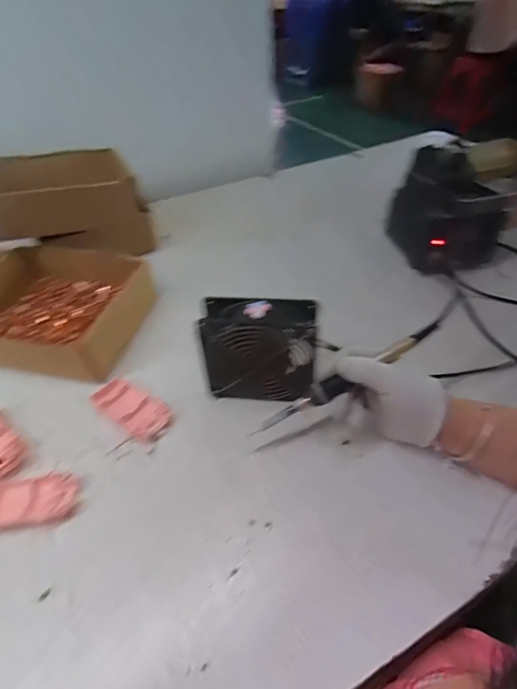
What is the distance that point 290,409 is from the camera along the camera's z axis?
15.59 inches

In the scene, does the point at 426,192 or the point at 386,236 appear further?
the point at 386,236

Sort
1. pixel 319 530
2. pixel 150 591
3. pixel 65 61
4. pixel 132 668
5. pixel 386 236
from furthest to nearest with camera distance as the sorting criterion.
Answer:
1. pixel 65 61
2. pixel 386 236
3. pixel 319 530
4. pixel 150 591
5. pixel 132 668

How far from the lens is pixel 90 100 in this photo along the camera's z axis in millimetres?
1071

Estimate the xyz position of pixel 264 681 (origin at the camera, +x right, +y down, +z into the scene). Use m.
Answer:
(0.004, 0.245, 0.290)

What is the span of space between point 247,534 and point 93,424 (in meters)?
0.21

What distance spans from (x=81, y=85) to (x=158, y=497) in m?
1.12

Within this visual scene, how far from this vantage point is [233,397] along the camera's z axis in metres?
0.47

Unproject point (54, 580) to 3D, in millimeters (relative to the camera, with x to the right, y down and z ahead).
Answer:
(-171, 199, 336)

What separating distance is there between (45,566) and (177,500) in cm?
12.0

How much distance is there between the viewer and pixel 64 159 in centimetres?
65.7

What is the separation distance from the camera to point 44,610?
1.059ft

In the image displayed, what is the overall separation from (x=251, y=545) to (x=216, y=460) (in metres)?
0.09

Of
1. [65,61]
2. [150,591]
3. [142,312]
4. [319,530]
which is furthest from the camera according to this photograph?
[65,61]

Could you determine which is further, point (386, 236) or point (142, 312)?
point (386, 236)

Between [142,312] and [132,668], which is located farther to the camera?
[142,312]

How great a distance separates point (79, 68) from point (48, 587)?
116.1 cm

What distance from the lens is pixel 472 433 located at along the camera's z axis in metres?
0.37

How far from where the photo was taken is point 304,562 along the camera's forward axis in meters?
0.34

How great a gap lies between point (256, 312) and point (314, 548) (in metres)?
0.22

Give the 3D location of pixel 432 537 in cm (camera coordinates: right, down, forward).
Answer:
(15.3, 17.0, 35.1)

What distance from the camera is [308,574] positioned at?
0.34 meters

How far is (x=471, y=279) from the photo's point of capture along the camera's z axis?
583 mm
